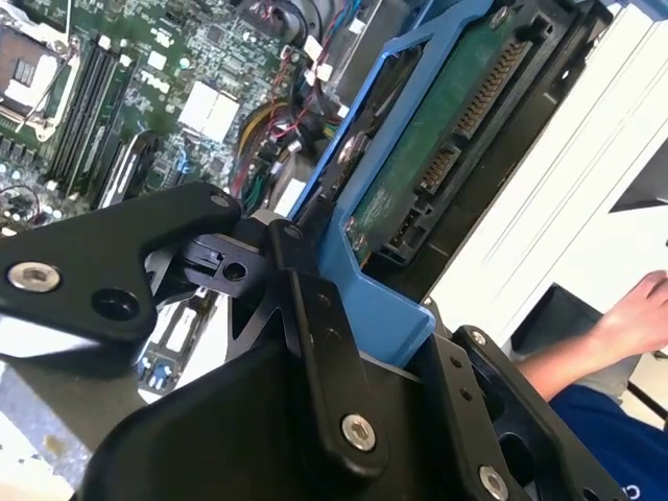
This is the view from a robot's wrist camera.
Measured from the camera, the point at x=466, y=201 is 11.4cm away.
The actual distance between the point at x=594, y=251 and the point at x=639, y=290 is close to 11.7cm.
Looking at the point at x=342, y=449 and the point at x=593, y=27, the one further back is the point at x=593, y=27.
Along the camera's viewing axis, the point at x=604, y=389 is 96.1cm out.
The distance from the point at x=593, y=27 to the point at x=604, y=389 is 110.3cm.
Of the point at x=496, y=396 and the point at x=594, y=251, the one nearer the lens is the point at x=496, y=396.
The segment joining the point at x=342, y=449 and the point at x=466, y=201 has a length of 7.7cm.
